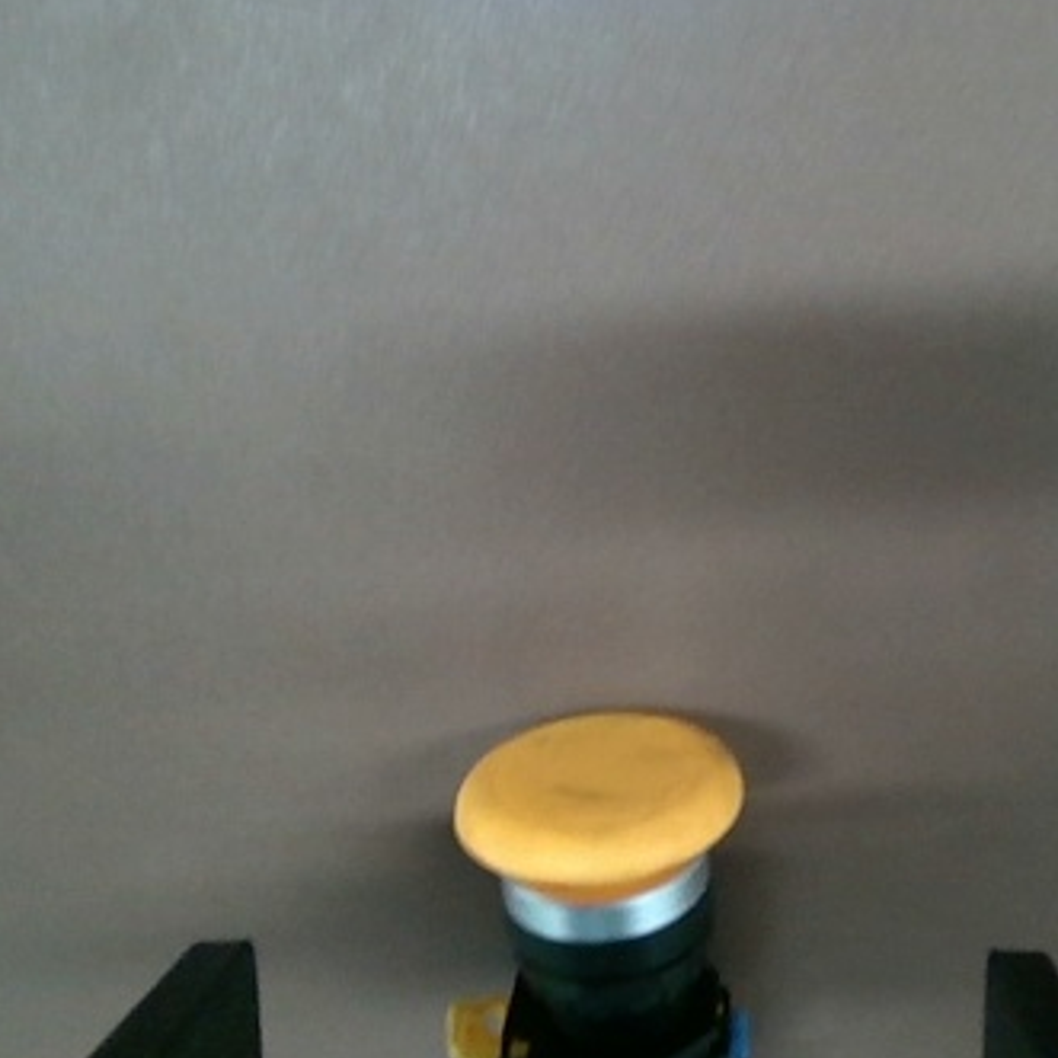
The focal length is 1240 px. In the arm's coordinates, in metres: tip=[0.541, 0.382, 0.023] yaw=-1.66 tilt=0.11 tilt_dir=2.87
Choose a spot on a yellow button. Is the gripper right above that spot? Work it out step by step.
Yellow button: pixel (589, 810)
Going straight down, the gripper lands at: (634, 972)
Error right in the picture ≈ -0.006 m
Error up in the picture ≈ 0.023 m
Picture right, in the arm's axes = (cos(yaw), sin(yaw)) = (cos(-1.66), sin(-1.66)) = (-0.089, -0.996)
Picture up, in the arm's axes = (-sin(yaw), cos(yaw)) = (0.996, -0.089)
Move = error right × picture right + error up × picture up = -0.006 × (-0.089, -0.996) + 0.023 × (0.996, -0.089) = (0.023, 0.004) m
Goal = tip + move = (0.541, 0.382) + (0.023, 0.004) = (0.564, 0.386) m
Distance to move = √(0.023² + 0.004²) = 0.023 m
Lined up (within 0.02 m)? 0.023 ≥ 0.02, so no
